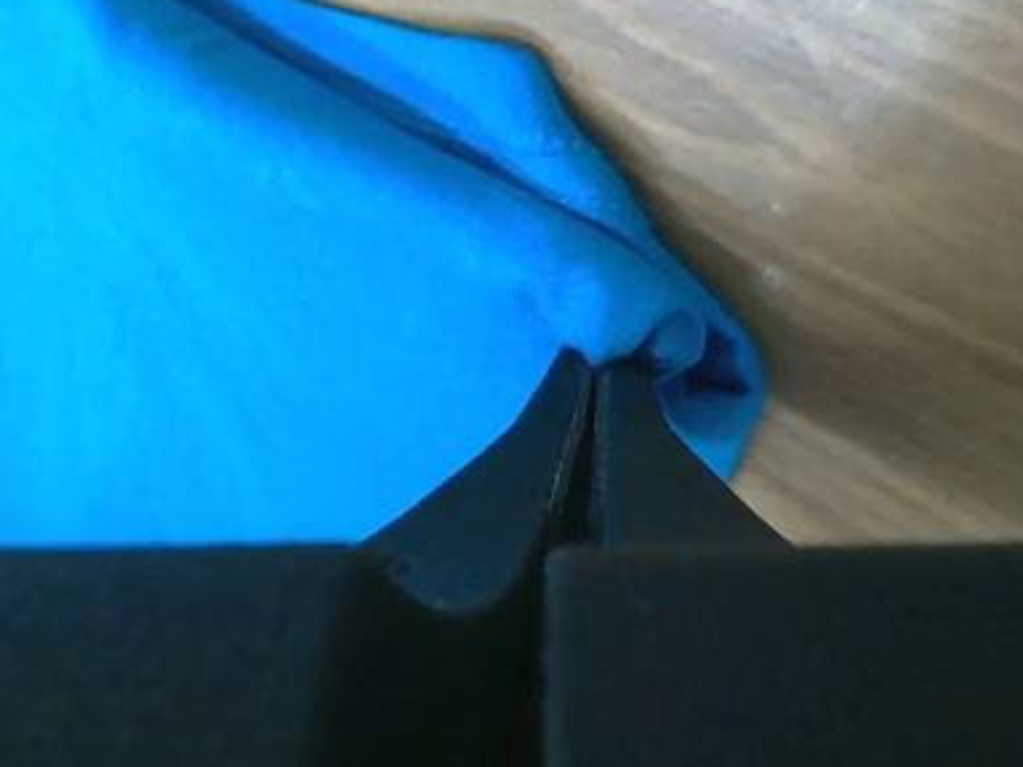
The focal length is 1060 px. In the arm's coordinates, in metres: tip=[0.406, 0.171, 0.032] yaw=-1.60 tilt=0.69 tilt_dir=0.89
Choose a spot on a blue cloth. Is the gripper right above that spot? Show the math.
Blue cloth: at (222, 254)
Where the gripper would land: (651, 323)
Gap right in the picture ≈ -0.081 m
Gap up in the picture ≈ -0.003 m
Picture right, in the arm's axes = (cos(yaw), sin(yaw)) = (cos(-1.60), sin(-1.60)) = (-0.029, -1.000)
Picture up, in the arm's axes = (-sin(yaw), cos(yaw)) = (1.000, -0.029)
Move = gap right × picture right + gap up × picture up = -0.081 × (-0.029, -1.000) + (-0.003) × (1.000, -0.029) = (-0.001, 0.081) m
Goal = tip + move = (0.406, 0.171) + (-0.001, 0.081) = (0.405, 0.252) m
Length of the move = √((-0.001)² + 0.081²) = 0.081 m
Lined up (within 0.02 m)? 0.081 ≥ 0.02, so no
